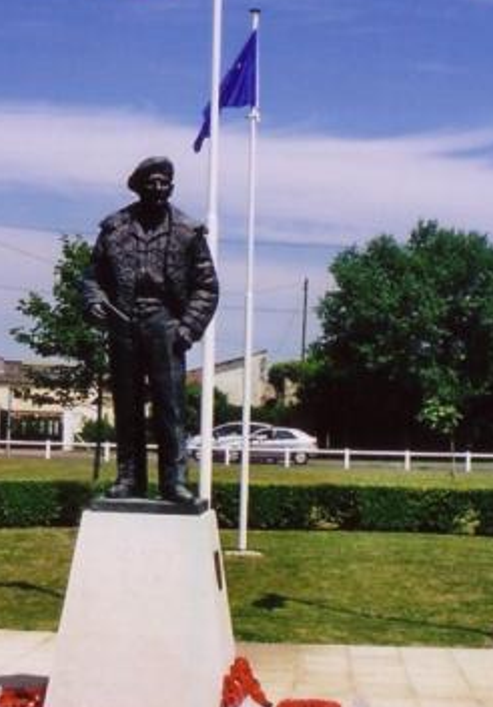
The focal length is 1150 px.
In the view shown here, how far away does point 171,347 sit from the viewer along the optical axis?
792 centimetres

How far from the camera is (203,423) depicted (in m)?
12.8

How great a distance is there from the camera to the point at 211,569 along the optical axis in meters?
7.73

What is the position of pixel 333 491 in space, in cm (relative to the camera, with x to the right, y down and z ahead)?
(160, 254, 2145)

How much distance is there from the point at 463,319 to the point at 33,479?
98.0 ft

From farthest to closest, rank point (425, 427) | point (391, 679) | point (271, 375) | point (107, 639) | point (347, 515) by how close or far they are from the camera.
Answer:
1. point (271, 375)
2. point (425, 427)
3. point (347, 515)
4. point (391, 679)
5. point (107, 639)

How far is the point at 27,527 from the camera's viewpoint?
20.1m

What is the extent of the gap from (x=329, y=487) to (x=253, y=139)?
7615 millimetres

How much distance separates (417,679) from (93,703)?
3.57 meters

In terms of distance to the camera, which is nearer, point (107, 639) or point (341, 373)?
point (107, 639)

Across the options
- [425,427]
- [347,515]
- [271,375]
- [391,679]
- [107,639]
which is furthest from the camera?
[271,375]

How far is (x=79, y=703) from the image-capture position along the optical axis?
750 cm

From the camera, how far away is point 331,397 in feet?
159

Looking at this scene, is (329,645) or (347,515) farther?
(347,515)

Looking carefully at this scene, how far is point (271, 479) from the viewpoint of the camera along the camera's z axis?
23362 millimetres

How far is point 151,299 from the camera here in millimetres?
7938

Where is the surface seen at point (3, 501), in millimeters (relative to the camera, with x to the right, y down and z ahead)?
(-4313, 2627, 20270)

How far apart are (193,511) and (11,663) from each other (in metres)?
3.46

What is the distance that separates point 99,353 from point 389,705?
15558mm

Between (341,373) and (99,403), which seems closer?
(99,403)

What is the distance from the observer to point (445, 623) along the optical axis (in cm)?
1303

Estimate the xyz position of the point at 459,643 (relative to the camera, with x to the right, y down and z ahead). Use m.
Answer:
(2.14, 2.92, 11.88)

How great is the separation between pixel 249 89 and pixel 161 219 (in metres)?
7.27
